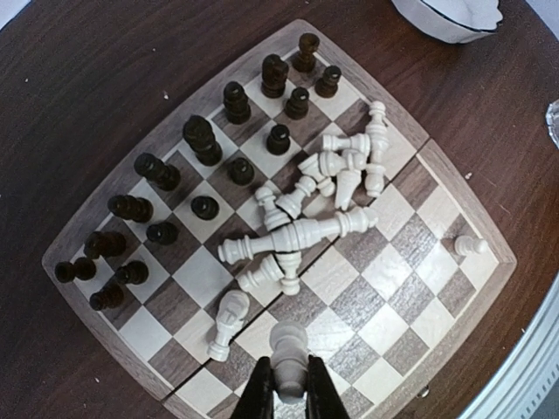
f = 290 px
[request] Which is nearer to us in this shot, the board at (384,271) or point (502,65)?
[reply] board at (384,271)
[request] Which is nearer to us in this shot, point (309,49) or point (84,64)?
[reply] point (309,49)
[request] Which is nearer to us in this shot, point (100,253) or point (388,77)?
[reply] point (100,253)
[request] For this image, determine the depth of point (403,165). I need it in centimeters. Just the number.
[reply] 20.0
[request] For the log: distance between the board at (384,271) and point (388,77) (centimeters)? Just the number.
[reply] 16.8
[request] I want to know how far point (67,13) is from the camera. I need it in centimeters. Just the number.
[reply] 20.7
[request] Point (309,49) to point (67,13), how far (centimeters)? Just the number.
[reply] 28.4
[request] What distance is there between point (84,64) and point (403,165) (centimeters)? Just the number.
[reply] 29.8
